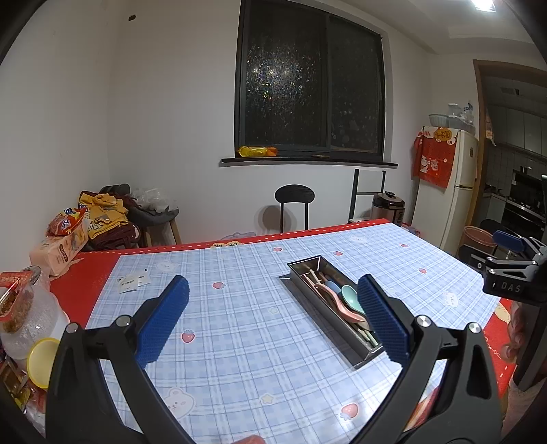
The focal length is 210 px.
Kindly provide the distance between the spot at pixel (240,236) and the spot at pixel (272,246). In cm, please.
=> About 84.8 cm
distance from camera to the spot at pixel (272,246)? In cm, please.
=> About 64.4 cm
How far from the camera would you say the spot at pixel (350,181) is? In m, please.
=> About 1.627 m
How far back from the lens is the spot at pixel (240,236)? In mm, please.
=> About 1460 mm
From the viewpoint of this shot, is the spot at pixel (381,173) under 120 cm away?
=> Nope
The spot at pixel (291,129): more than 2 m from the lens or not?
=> Nope
